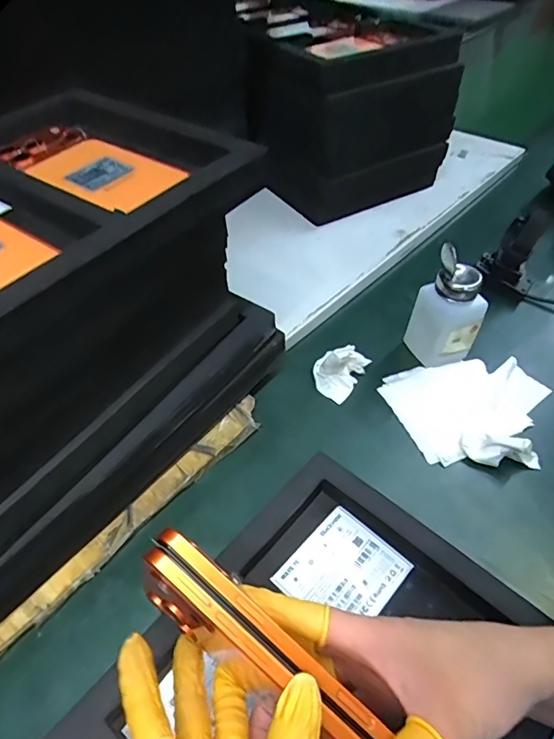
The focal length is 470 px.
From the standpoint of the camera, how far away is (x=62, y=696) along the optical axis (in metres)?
0.306

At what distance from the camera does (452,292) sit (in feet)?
1.456

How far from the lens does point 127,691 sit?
224 mm

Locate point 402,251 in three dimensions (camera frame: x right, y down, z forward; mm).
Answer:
(156, -146, 596)

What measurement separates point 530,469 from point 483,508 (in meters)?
0.062

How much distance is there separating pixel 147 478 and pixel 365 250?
0.381 meters

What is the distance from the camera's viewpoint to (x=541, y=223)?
54.5 cm

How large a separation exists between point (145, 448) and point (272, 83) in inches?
17.81

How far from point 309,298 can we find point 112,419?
30.5cm

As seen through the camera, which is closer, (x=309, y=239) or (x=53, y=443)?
(x=53, y=443)

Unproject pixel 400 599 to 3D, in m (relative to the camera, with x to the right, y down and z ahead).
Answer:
(0.091, 0.169, 0.346)

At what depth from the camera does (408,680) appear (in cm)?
21.6

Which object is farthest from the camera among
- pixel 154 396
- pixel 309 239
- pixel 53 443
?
pixel 309 239

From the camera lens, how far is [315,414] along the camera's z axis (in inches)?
18.58

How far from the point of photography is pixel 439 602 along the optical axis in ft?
1.133

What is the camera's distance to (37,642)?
12.78 inches

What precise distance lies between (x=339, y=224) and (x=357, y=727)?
52.3 centimetres

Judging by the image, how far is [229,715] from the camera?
242mm

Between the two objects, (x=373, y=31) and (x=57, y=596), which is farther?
(x=373, y=31)

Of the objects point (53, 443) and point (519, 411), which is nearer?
point (53, 443)

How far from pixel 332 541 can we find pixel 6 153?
0.391m

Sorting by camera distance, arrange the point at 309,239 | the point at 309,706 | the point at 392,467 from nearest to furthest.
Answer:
the point at 309,706, the point at 392,467, the point at 309,239

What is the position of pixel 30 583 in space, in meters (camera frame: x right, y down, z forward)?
(-0.181, 0.157, 0.339)
